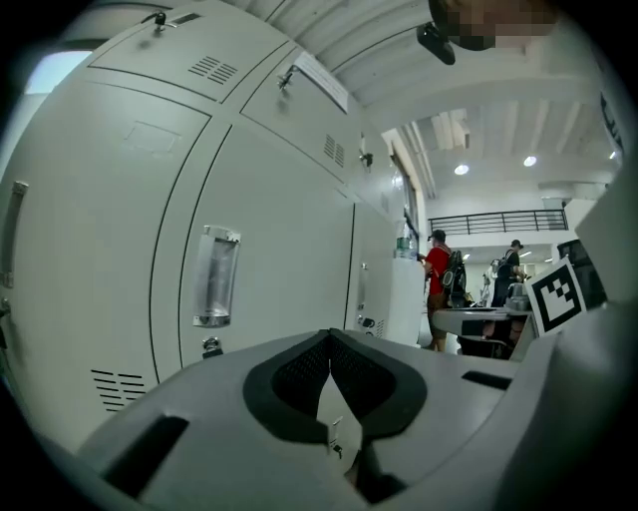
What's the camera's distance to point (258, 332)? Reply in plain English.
The depth is 0.174 m.
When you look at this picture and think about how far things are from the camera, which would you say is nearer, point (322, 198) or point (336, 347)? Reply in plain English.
The nearer one is point (336, 347).
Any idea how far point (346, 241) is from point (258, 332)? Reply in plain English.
Approximately 0.238 m.
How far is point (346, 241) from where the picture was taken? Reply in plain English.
Its depth is about 0.321 m.
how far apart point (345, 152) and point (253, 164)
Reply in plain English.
Just about 0.262 m.
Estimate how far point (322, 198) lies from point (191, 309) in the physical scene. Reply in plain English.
Approximately 0.258 m.
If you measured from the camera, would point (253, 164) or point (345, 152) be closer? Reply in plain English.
Point (253, 164) sits closer.
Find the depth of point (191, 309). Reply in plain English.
It's roughly 0.122 m from the lens.
